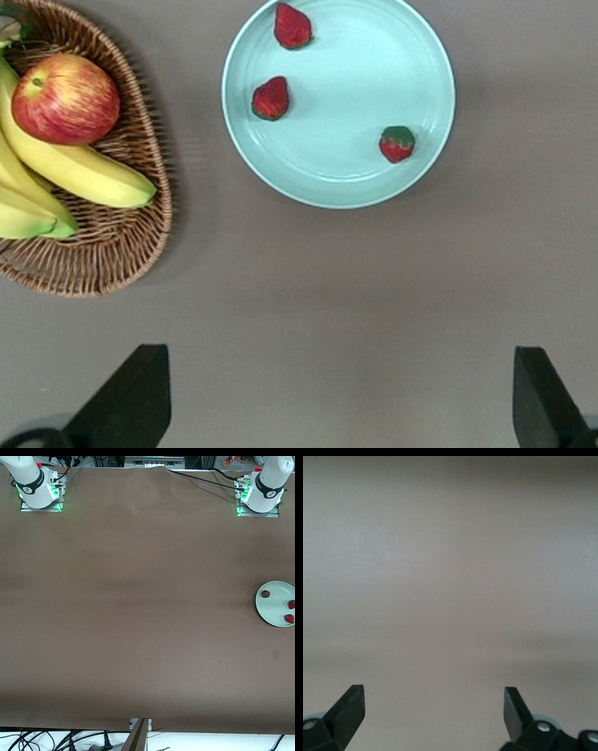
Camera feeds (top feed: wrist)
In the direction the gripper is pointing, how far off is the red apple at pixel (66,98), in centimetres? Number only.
29.0
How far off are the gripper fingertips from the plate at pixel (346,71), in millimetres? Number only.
364
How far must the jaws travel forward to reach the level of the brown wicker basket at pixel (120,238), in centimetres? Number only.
37.7
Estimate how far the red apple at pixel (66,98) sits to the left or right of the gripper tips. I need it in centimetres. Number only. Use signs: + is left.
23.3
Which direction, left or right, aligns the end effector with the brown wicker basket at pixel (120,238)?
left
